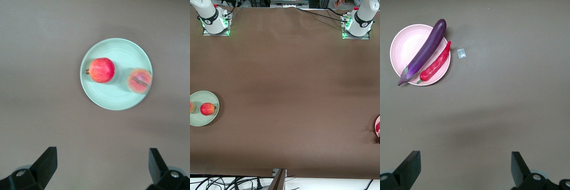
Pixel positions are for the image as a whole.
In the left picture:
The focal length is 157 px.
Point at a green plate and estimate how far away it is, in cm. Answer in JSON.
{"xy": [118, 94], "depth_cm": 52.5}
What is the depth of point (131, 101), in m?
0.520
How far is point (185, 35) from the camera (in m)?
0.488
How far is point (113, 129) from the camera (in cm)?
55.3
